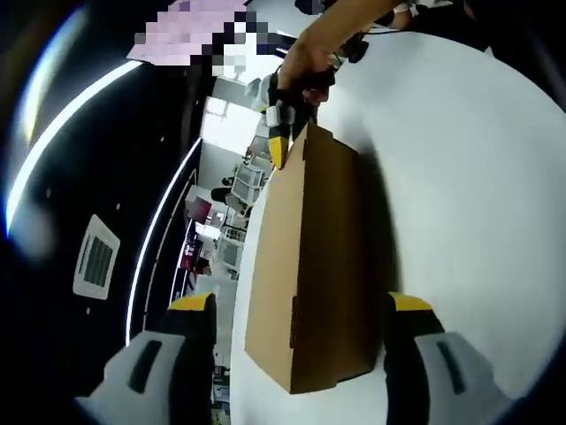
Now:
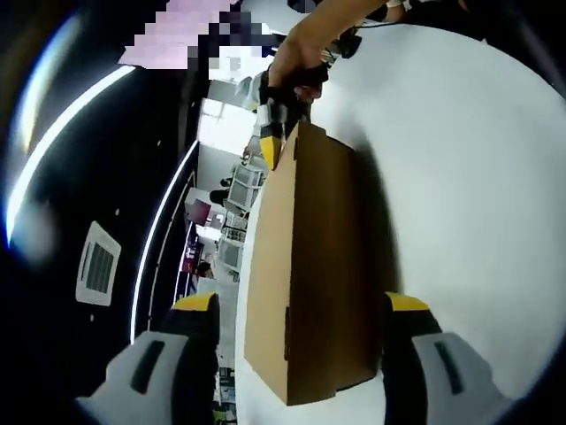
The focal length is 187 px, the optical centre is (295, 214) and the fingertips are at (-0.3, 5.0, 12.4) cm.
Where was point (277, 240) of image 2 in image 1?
[284, 233]
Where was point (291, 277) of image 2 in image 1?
[298, 271]
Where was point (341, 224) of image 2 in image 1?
[346, 221]
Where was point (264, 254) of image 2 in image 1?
[270, 250]
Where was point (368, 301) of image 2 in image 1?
[368, 300]
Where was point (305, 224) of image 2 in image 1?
[312, 222]
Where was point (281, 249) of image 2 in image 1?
[289, 245]
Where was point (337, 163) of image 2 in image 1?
[342, 165]
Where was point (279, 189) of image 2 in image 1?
[287, 187]
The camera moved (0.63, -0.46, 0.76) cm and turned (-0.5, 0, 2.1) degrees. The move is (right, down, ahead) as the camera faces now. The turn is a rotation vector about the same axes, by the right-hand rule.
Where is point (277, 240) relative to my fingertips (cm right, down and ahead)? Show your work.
Match in image 1: (284, 233)
Lens distortion: small
Corrected for the turn = (284, 233) rotated by (0.5, 0, -2.1) degrees = (285, 232)
Shift in x = 285 − 277 = 8 px, too small to triangulate
Depth ≈ 17.8 cm
Right of the camera = (x − centre x) × depth ÷ focal length = (277 − 295) × 17.8 ÷ 187 = -1.7 cm
Down from the camera = (y − centre y) × depth ÷ focal length = (240 − 214) × 17.8 ÷ 187 = 2.5 cm
From the fingertips = (right, down, depth) − fingertips = (-1.7, 2.5, 17.8) − (-0.3, 5.0, 12.4) = (-1.4, -2.5, 5.4) cm
If I closed now, would that point be between the fingertips? no
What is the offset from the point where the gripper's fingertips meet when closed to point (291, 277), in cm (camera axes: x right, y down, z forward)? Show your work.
Match in image 1: (298, 271)
Lens distortion: small
Corrected for the turn = (298, 271) rotated by (0.5, 0, -2.1) degrees = (300, 269)
Shift in x = 300 − 291 = 9 px, too small to triangulate
Depth ≈ 12.9 cm
Right of the camera ≈ -0.3 cm
Down from the camera ≈ 4.6 cm
From the fingertips = (right, down, depth) − fingertips = (-0.3, 4.6, 12.9) − (-0.3, 5.0, 12.4) = (0.0, -0.4, 0.5) cm
If I closed now, would that point be between the fingertips? yes
